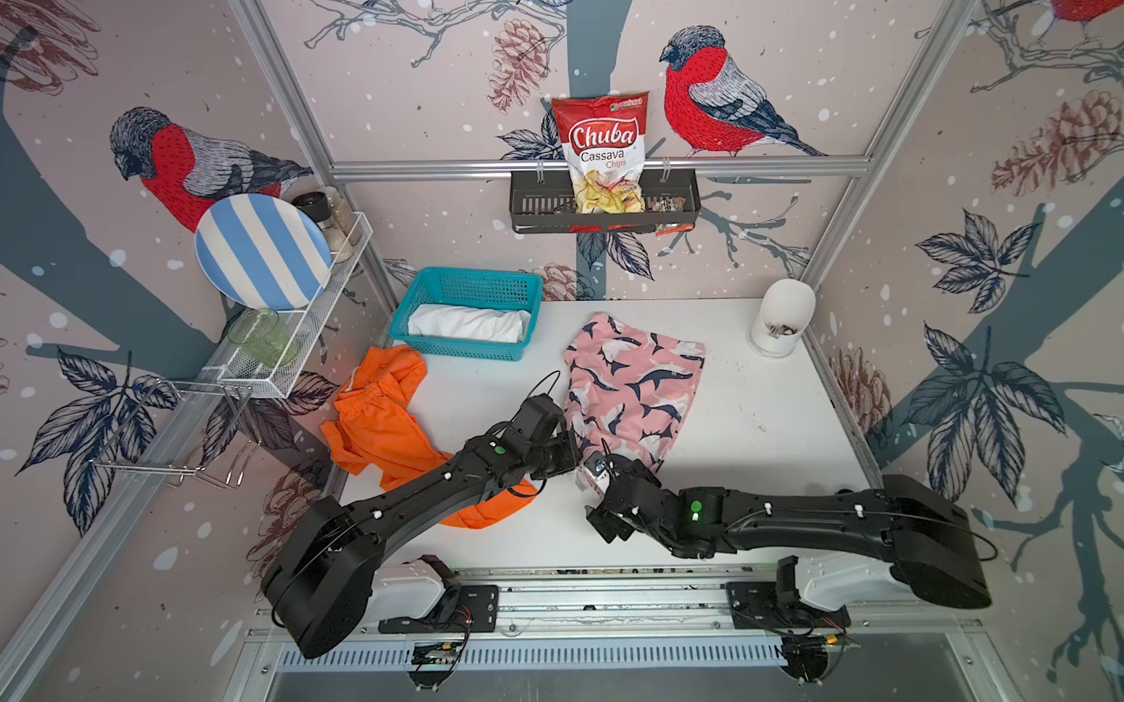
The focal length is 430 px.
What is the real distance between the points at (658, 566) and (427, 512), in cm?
45.5
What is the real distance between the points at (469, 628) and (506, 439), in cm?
35.5
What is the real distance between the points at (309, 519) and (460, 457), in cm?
18.7
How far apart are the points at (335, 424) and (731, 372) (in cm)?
95.7
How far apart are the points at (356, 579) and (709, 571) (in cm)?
65.8
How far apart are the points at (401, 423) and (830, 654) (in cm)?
90.6
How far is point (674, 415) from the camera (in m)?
0.978
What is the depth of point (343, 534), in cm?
43.3
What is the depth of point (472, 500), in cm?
56.6
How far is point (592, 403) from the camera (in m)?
0.983
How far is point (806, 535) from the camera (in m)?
0.481
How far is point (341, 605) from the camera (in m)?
0.407
